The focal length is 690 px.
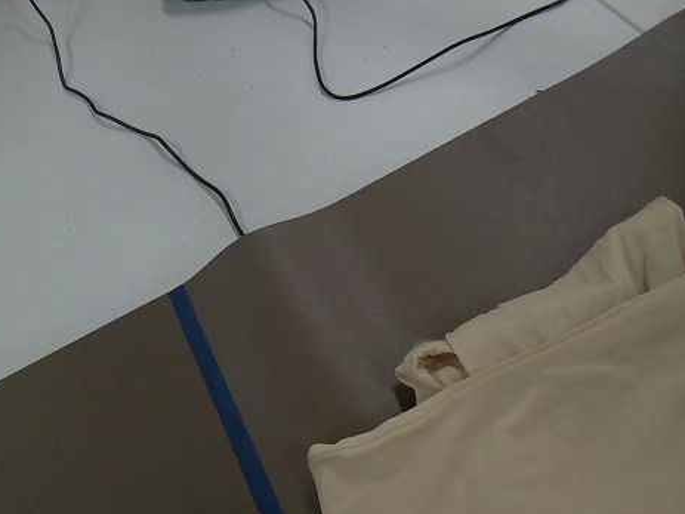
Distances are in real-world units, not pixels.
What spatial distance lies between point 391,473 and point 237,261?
154 mm

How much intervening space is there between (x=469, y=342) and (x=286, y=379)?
0.095 m

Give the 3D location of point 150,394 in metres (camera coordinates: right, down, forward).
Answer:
(-0.099, 0.071, 0.351)

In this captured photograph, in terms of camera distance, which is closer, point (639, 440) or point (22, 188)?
point (639, 440)

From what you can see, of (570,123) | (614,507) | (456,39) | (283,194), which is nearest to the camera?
(614,507)

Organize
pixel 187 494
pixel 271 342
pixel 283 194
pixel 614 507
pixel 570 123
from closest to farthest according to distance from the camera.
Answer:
1. pixel 614 507
2. pixel 187 494
3. pixel 271 342
4. pixel 570 123
5. pixel 283 194

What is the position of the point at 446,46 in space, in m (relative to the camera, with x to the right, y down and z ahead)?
(0.090, -0.181, 0.609)

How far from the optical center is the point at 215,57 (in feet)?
2.189

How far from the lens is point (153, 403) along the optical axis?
34.8 cm

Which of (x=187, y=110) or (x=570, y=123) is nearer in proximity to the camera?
(x=570, y=123)

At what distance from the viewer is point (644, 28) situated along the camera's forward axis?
574 mm

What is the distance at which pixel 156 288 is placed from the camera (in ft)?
1.720

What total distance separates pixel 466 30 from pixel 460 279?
33.9 centimetres

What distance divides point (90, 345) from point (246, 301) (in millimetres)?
91

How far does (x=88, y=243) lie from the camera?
565mm

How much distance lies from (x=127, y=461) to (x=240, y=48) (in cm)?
44.7

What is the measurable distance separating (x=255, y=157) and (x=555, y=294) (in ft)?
1.098

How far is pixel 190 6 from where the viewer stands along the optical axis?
722 mm

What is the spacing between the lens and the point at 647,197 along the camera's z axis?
357 mm

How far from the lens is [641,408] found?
296 millimetres

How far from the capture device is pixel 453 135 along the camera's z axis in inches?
21.70

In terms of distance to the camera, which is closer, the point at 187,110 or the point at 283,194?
the point at 283,194

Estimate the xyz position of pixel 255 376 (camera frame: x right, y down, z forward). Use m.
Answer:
(-0.044, 0.061, 0.345)
